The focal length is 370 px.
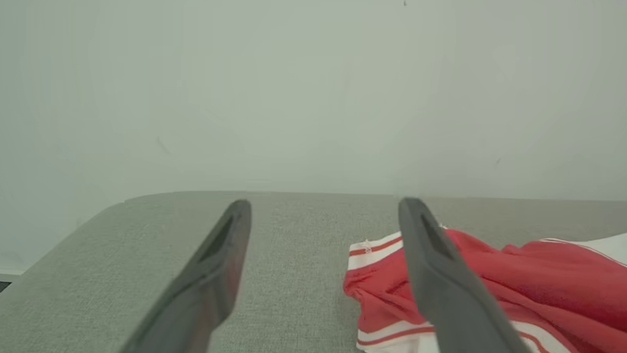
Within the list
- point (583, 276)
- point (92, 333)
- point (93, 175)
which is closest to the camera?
point (583, 276)

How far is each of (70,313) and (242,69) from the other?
42.9cm

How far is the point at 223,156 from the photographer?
65.4 cm

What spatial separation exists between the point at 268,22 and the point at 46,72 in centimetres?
38.4

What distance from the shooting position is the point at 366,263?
0.251 meters

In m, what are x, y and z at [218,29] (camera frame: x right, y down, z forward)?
(-0.146, -0.228, 0.587)

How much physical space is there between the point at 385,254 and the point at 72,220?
69.6 centimetres

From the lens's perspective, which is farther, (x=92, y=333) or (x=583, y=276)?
(x=92, y=333)

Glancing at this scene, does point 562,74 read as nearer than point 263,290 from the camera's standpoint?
No

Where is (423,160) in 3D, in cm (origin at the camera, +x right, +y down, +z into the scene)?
(19.1, -2.8, 63.6)

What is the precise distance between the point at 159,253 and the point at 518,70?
57.8 cm

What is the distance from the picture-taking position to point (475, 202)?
46.9 centimetres

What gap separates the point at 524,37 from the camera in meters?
0.565

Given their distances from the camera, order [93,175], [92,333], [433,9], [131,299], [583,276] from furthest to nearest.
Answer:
[93,175] → [433,9] → [131,299] → [92,333] → [583,276]

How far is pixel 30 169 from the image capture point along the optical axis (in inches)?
26.95

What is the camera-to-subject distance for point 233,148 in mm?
648

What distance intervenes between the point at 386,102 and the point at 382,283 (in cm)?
42.4

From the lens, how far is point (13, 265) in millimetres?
761

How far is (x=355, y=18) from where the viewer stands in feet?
1.874

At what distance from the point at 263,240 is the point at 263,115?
0.300 metres

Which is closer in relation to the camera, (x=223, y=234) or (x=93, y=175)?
(x=223, y=234)

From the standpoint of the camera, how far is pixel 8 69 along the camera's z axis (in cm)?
62.6

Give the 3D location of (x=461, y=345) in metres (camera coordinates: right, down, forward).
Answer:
(0.030, 0.034, 0.072)
